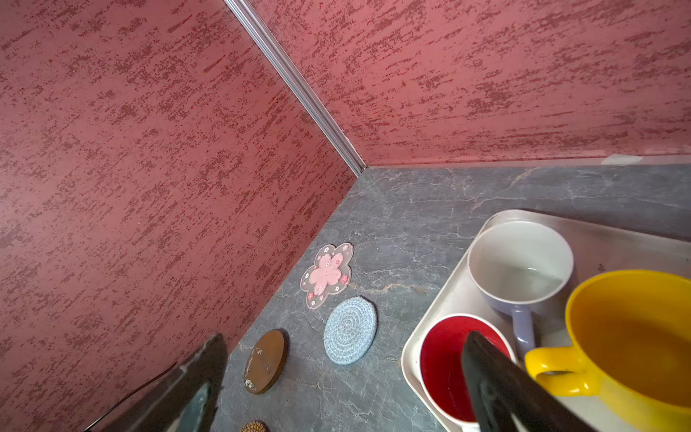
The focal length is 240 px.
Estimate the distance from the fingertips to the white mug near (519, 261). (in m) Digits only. 0.293
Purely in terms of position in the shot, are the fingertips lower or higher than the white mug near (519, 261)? lower
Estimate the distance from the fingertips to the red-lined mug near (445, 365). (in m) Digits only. 0.220
